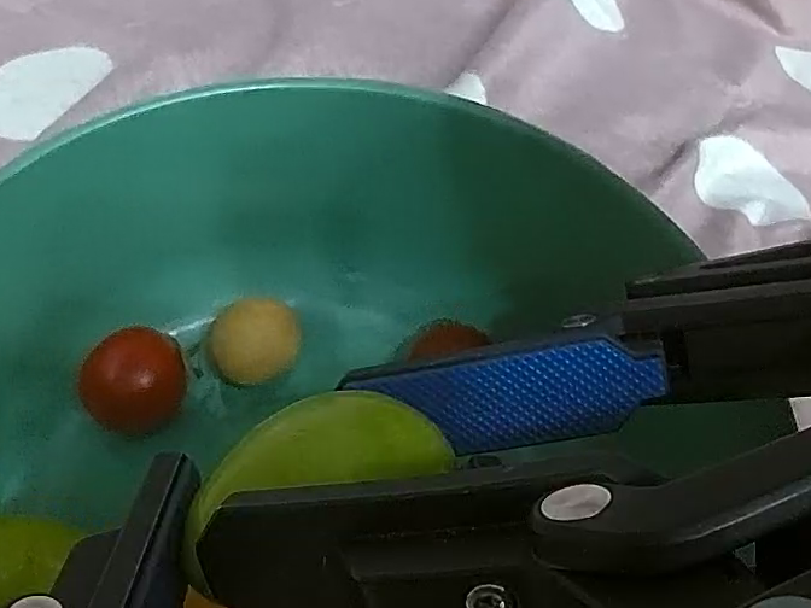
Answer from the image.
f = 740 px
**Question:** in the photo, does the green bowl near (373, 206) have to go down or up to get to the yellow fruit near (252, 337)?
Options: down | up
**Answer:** down

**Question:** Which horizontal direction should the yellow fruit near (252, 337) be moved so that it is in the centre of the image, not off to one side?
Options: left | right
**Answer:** right

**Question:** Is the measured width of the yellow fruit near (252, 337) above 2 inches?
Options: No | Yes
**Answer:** No

